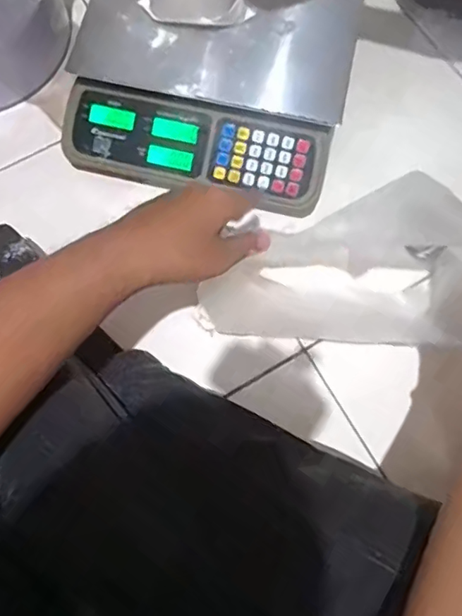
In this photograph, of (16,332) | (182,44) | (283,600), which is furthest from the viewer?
(182,44)

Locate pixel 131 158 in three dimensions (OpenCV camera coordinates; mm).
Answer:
(-121, -183, 631)

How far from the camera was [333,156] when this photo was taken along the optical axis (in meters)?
0.682

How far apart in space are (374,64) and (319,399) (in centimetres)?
45.5

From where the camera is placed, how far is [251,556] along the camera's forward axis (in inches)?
17.30

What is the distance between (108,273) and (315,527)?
25.6cm

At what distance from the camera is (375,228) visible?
0.642m

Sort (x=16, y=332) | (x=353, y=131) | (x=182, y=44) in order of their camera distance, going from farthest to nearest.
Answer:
(x=353, y=131) > (x=182, y=44) > (x=16, y=332)

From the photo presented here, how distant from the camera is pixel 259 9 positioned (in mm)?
621

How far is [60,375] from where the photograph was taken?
437 mm

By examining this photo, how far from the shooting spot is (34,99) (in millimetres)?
695

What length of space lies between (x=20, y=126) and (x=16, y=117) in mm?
13

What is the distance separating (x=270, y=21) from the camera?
62.7cm

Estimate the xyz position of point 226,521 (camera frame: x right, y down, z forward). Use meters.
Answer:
(-0.005, 0.176, 0.455)

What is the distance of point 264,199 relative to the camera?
2.084ft

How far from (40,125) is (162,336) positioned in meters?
0.340

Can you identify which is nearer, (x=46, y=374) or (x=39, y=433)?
(x=46, y=374)

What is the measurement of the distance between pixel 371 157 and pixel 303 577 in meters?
0.501

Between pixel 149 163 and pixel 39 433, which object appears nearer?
pixel 39 433

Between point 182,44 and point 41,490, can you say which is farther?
point 182,44

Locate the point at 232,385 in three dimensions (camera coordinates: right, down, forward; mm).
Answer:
(1, 88, 624)

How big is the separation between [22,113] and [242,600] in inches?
24.72

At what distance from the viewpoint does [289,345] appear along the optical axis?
63.3 cm
